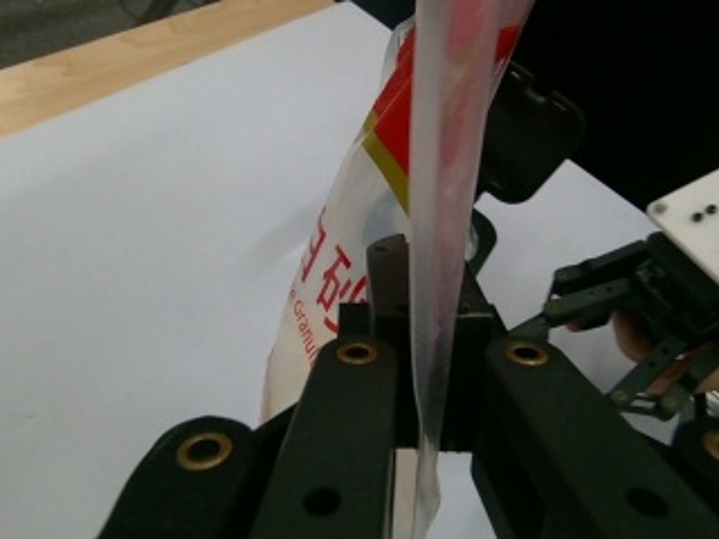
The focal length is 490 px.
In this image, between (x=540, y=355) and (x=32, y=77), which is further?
(x=32, y=77)

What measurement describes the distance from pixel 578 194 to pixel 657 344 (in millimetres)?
286

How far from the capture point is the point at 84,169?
32.8cm

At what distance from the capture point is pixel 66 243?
295 millimetres

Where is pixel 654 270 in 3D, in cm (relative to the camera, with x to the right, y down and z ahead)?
(15.8, 0.1, 25.9)

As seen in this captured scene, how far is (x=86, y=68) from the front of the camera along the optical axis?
405 mm

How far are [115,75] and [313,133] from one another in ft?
0.570

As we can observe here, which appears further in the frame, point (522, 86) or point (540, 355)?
point (522, 86)

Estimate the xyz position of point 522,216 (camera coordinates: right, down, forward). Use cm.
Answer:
(15.3, -5.0, 45.8)

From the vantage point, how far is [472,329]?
0.082 meters

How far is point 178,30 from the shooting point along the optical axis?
1.551 ft

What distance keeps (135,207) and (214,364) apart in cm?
12.3

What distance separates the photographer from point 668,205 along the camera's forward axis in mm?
233

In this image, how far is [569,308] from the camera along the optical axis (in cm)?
27.5

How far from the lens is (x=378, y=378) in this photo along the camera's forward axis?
7.0 cm

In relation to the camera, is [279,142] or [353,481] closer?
[353,481]

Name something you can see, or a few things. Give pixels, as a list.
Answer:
- bag [441,225]

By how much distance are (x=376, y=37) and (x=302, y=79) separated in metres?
0.135
